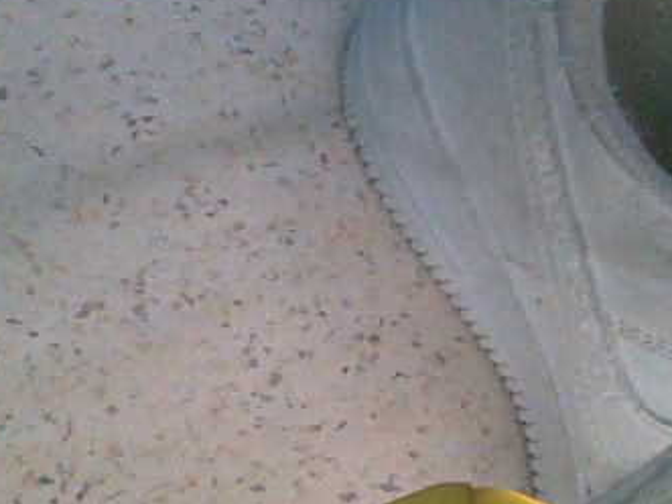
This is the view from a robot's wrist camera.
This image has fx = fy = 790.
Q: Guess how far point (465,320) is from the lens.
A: 22.3 cm
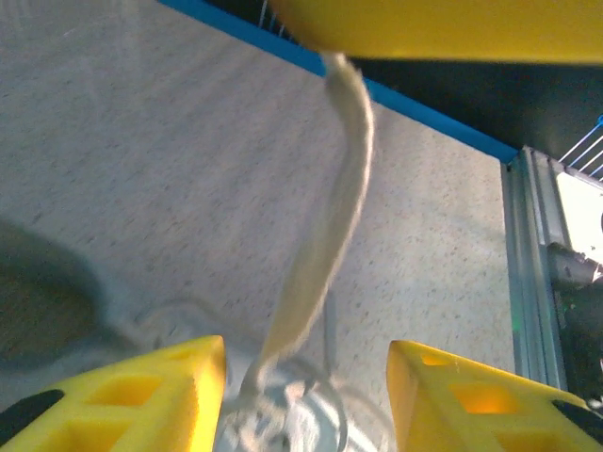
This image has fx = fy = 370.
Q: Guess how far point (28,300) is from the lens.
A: 24.3 cm
